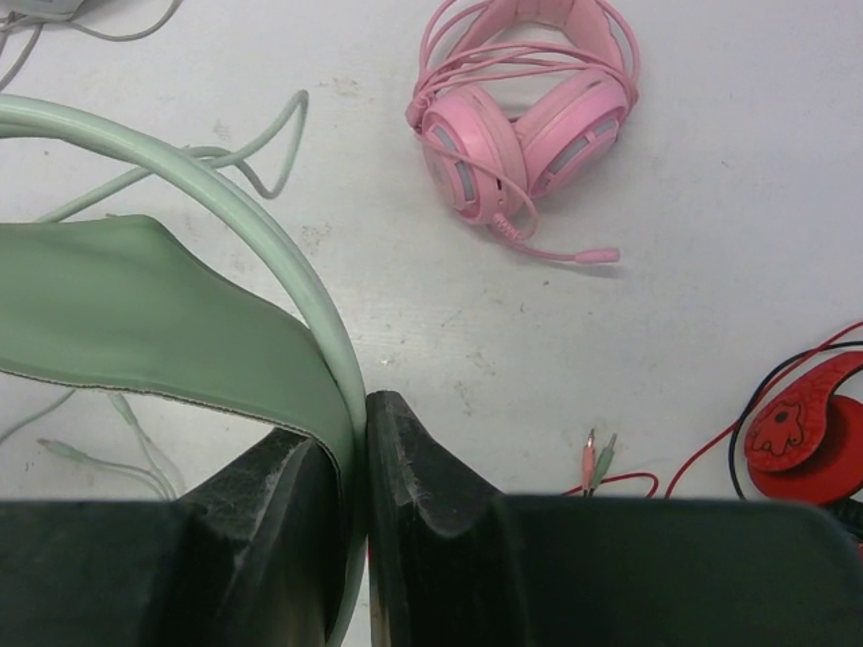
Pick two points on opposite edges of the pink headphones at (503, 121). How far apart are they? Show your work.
Physical span: about 15.6 cm
Endpoints: (406, 110), (616, 135)
Span in the image = sqrt((616 - 406)^2 + (135 - 110)^2) = 211 px
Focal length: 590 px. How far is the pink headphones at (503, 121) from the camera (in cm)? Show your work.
Depth = focal length * physical span / span in the image = 590 * 15.6 / 211 = 43.6 cm
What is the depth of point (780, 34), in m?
0.49
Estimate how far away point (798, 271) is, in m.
0.46
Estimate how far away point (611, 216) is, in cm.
48.6
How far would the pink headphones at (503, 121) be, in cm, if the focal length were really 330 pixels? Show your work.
Depth = focal length * physical span / span in the image = 330 * 15.6 / 211 = 24.4 cm
